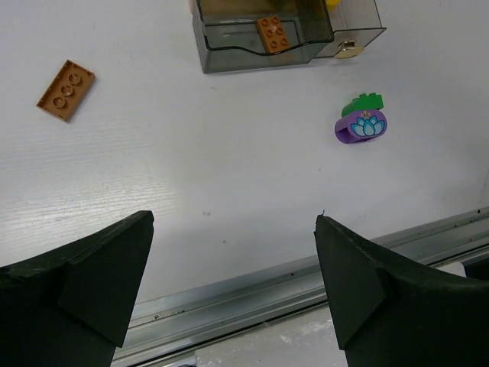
In this image, the depth of the orange-brown plastic brick at pixel column 72, row 83 is roughly 33.3 cm.
The width of the orange-brown plastic brick at pixel column 72, row 83 is 3.6 cm.
The small curved purple plastic brick at pixel column 362, row 125 lies at roughly 39.7 cm from the camera.
In real life, the small curved purple plastic brick at pixel column 362, row 125 is about 6.9 cm long.
To grasp the small curved purple plastic brick at pixel column 362, row 125, the gripper must open about 4.1 cm.
The estimate for the length of the orange-brown plastic brick at pixel column 72, row 83 is 6.4 cm.
